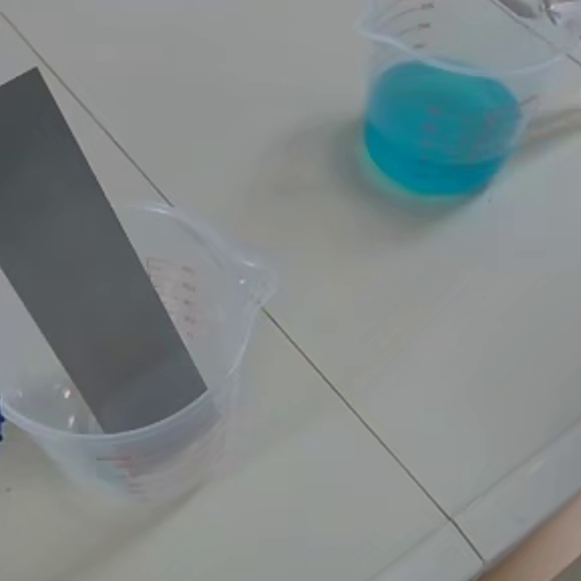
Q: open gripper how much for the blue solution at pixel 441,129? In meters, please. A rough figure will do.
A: 0.07 m
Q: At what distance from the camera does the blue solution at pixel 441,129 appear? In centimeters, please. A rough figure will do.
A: 37 cm
